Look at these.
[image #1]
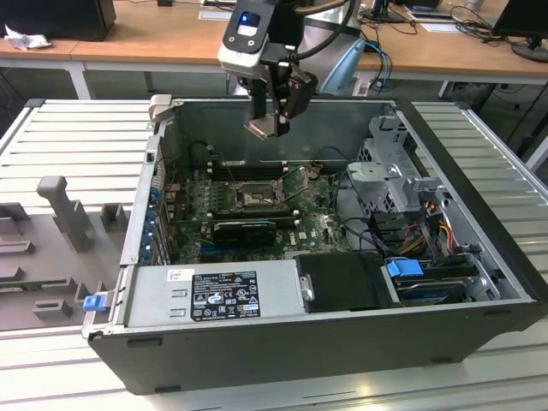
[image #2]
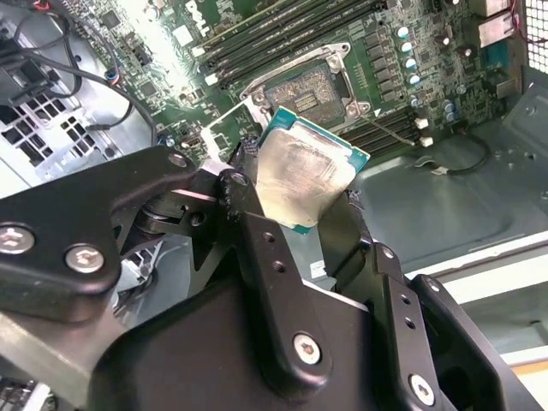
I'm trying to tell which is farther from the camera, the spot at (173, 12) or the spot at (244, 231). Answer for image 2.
the spot at (173, 12)
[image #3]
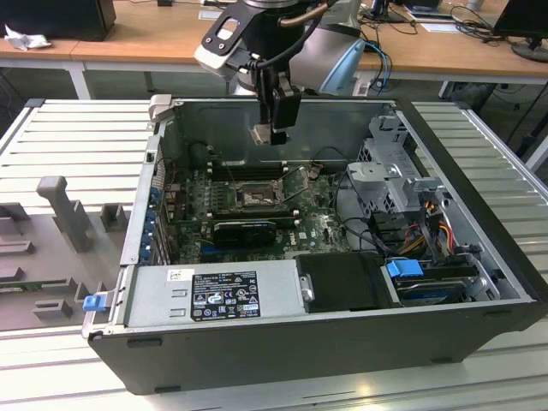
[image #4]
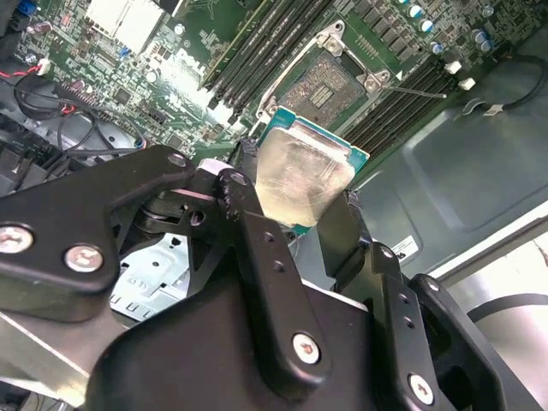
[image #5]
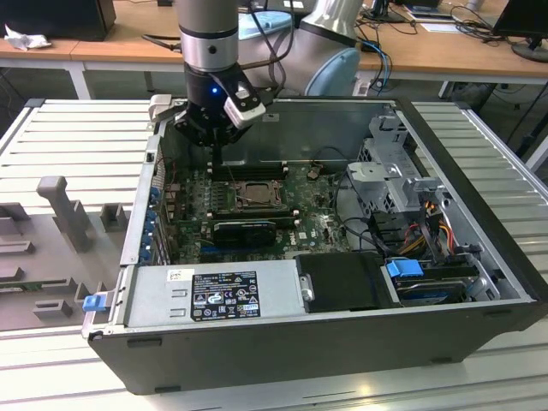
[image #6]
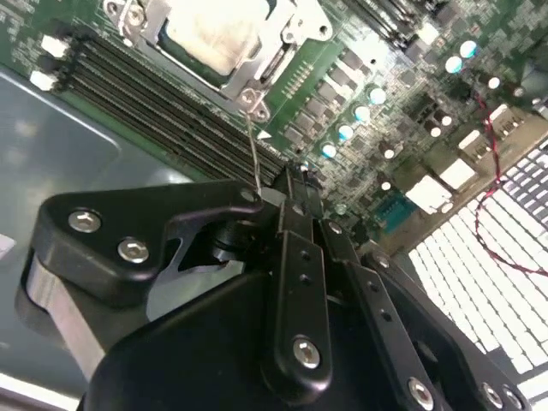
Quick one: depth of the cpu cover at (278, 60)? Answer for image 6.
18.1 centimetres
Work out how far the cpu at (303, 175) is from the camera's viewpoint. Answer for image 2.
14.5 centimetres
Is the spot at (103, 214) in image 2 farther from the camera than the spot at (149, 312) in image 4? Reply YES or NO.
NO
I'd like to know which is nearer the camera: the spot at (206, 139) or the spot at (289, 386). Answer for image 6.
the spot at (289, 386)
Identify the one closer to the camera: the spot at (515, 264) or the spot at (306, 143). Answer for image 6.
the spot at (515, 264)
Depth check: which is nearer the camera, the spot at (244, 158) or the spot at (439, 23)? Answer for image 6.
the spot at (439, 23)
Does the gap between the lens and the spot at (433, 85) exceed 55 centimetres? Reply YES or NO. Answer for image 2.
NO
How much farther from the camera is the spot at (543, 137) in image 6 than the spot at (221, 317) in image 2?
9.9 centimetres
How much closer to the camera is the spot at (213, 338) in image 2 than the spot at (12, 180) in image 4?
19.5 centimetres
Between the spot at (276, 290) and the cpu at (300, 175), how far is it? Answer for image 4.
8.0 centimetres
